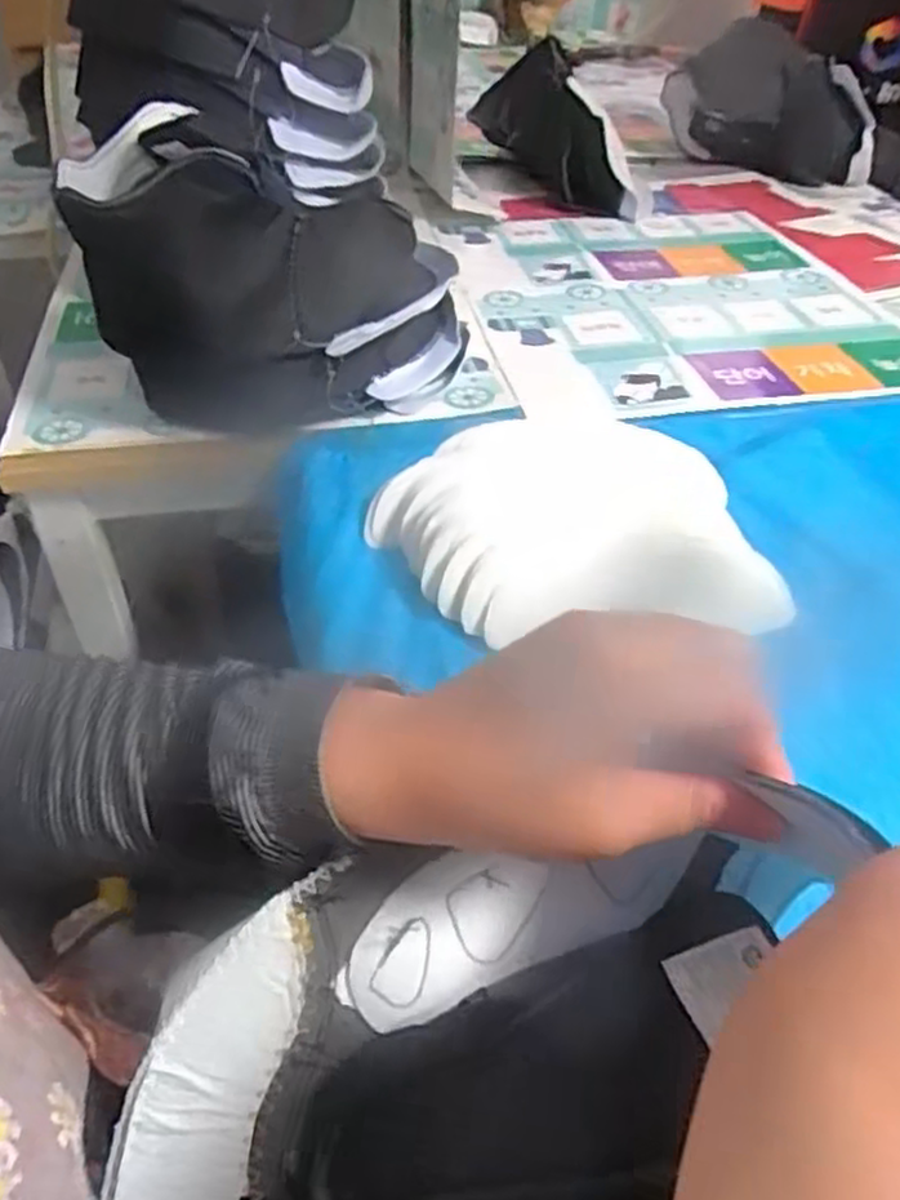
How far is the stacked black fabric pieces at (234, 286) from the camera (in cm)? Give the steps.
Edge pixels: (84, 265), (456, 265)
Physical size ~ 27.8 cm
Size in the image = 456 - 84 = 372 px
Focal length ~ 880 px
Depth = focal length * physical size / size in the image = 880 * 27.8 / 372 = 65.8 cm
